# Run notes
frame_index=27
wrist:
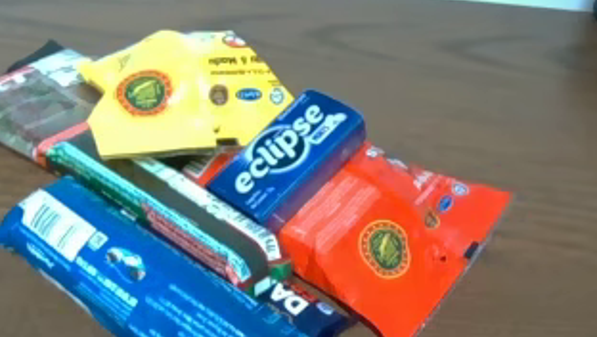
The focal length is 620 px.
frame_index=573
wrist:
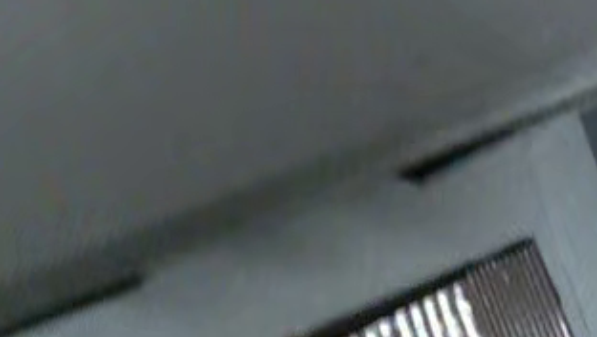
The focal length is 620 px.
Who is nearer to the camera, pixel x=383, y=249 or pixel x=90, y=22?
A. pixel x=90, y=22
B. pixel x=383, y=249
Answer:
A
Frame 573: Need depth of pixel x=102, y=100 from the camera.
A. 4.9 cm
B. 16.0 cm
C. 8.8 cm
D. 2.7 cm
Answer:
C
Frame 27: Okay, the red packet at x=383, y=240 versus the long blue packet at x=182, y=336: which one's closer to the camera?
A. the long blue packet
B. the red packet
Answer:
A
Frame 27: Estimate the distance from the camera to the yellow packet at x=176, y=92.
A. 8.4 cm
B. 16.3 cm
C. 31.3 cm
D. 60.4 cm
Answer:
C
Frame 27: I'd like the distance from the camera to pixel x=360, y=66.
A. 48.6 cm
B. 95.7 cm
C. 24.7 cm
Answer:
A
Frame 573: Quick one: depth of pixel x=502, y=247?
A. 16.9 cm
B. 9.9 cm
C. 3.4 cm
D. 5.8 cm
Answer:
A
